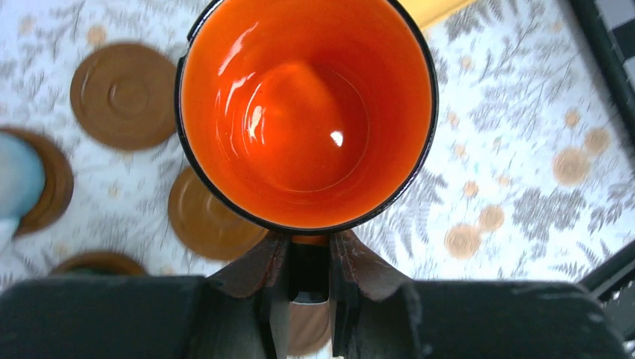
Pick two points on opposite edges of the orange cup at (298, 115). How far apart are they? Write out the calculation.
True size ≈ 8.4 cm
Edge pixels: (180, 115), (432, 115)
Size in the image = 432 - 180 = 252 px
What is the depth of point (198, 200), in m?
0.320
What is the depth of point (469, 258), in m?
0.345
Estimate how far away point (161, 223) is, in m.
0.326
